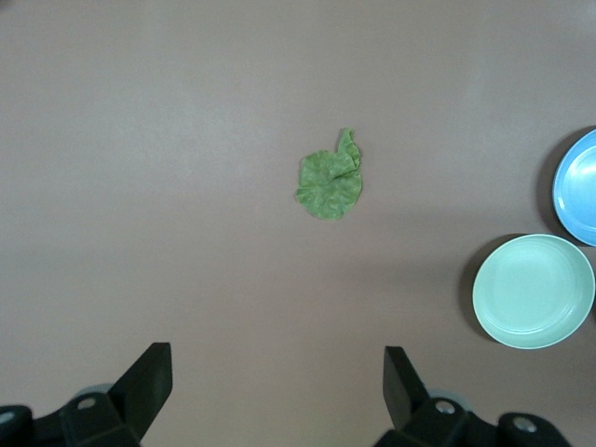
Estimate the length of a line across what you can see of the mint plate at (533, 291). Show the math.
True span: about 20.0 cm
Edges: (508, 241), (559, 342)
Span in pixels = sqrt((559 - 508)^2 + (342 - 241)^2) = 113 px
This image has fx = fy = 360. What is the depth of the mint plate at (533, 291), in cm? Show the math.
Depth = focal length * true span / span in pixels = 360 * 20.0 / 113 = 63.7 cm
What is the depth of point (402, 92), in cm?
58.1
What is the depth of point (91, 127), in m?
0.60
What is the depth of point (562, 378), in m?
0.64
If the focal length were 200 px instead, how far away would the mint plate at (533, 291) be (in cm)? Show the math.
Depth = focal length * true span / span in pixels = 200 * 20.0 / 113 = 35.4 cm
